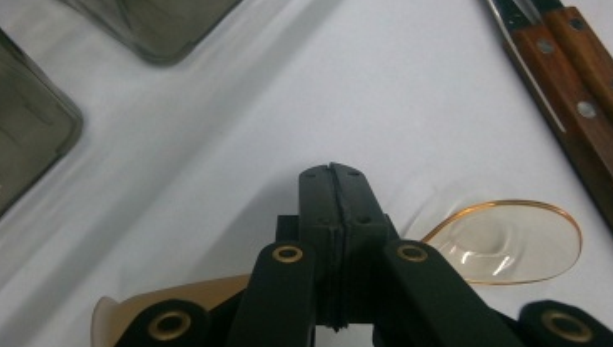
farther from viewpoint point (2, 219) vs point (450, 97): point (450, 97)
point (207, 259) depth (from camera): 109 mm
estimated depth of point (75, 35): 124 mm
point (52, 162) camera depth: 109 mm
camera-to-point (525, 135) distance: 136 mm
